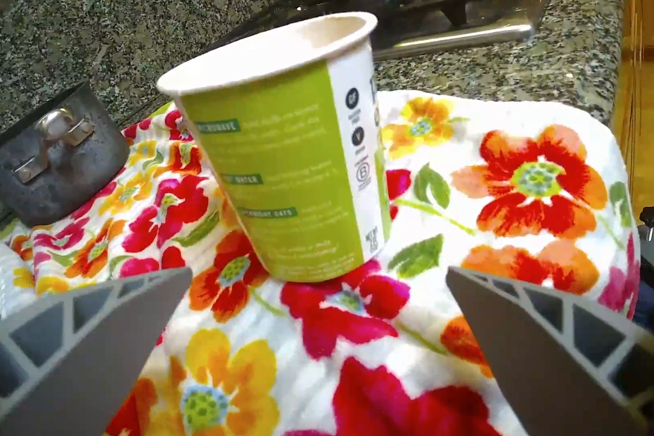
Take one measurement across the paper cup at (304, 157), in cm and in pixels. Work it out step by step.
True span ≈ 11.9 cm
Opposite edges: (260, 33), (345, 273)
Span in pixels = √((345 - 260)² + (273 - 33)²) = 255 px
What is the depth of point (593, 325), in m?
0.068
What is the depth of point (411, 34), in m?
0.364
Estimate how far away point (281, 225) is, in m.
0.151
